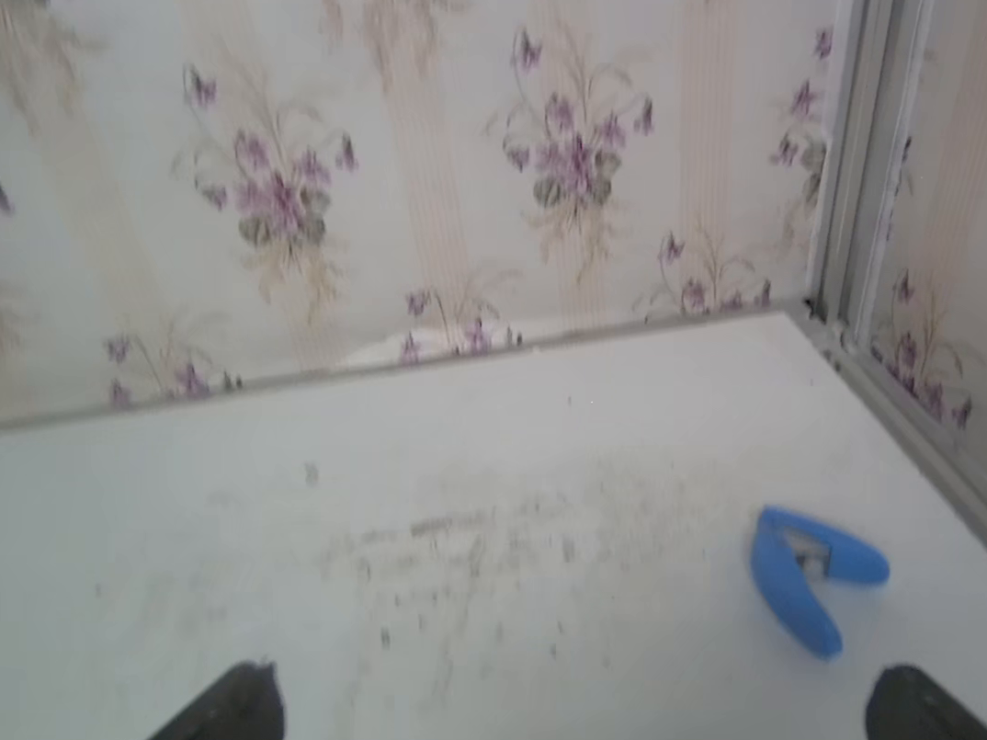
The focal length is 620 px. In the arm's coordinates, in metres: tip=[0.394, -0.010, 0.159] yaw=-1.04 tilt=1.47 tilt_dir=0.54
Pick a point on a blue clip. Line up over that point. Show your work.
Blue clip: at (793, 578)
Where the gripper would land: below the picture
Offset right in the picture ≈ 0.093 m
Offset up in the picture ≈ 0.130 m
Picture right, in the arm's axes = (cos(yaw), sin(yaw)) = (cos(-1.04), sin(-1.04)) = (0.506, -0.862)
Picture up, in the arm's axes = (-sin(yaw), cos(yaw)) = (0.862, 0.506)
Move = offset right × picture right + offset up × picture up = 0.093 × (0.506, -0.862) + 0.130 × (0.862, 0.506) = (0.159, -0.014) m
Goal = tip + move = (0.394, -0.010) + (0.159, -0.014) = (0.553, -0.024) m
Distance to move = √(0.159² + (-0.014)²) = 0.160 m
Already lined up (within 0.02 m)? 0.160 ≥ 0.02, so no
